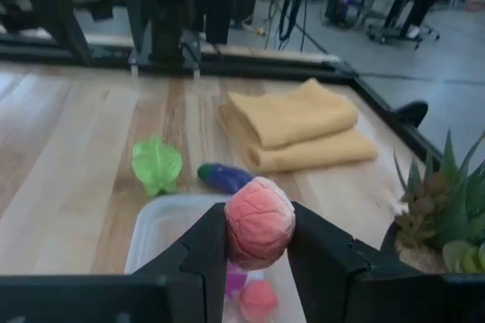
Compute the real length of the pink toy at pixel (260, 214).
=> Along its longest axis, the pink toy at pixel (260, 214) measures 29 millimeters.
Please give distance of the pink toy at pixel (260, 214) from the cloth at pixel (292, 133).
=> The real-world distance between the pink toy at pixel (260, 214) and the cloth at pixel (292, 133) is approximately 290 millimeters.
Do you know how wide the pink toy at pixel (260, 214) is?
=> The real width of the pink toy at pixel (260, 214) is roughly 21 millimeters.
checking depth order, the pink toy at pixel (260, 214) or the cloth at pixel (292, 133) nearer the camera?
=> Of the pink toy at pixel (260, 214) and the cloth at pixel (292, 133), the lower depth value goes to the pink toy.
